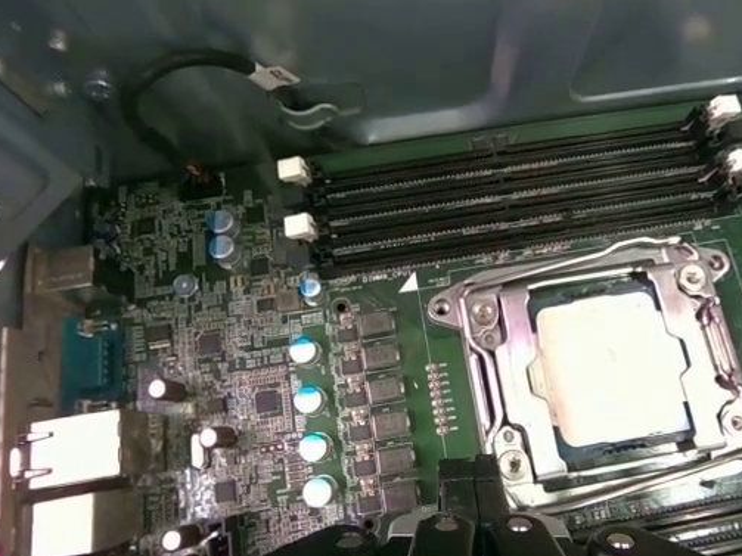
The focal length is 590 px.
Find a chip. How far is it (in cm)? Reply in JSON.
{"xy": [378, 322], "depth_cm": 18.3}
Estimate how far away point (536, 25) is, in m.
0.167
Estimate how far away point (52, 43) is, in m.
0.135
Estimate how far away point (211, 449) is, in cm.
17.5
